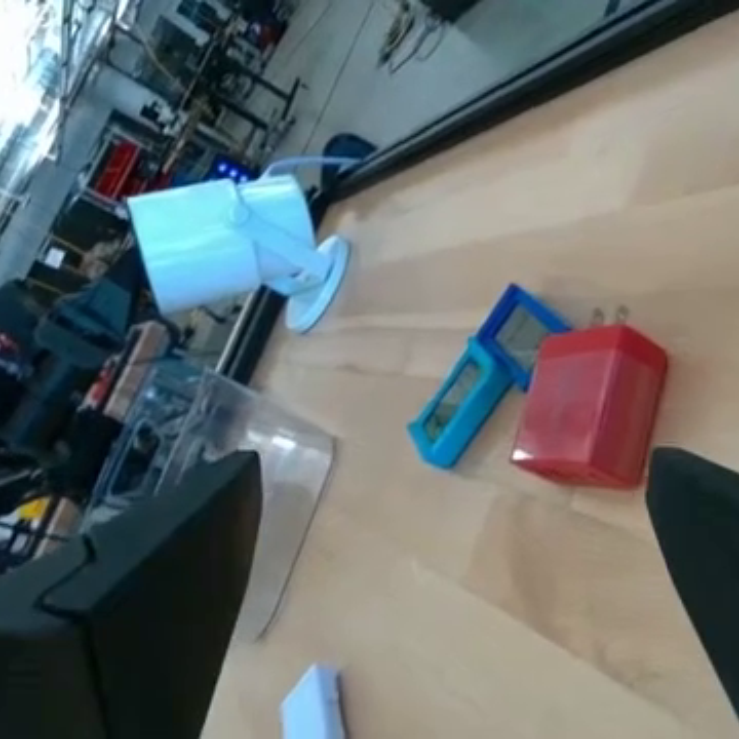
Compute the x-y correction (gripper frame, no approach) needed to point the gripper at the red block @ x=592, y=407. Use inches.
2.3 inches right, 1.6 inches down.
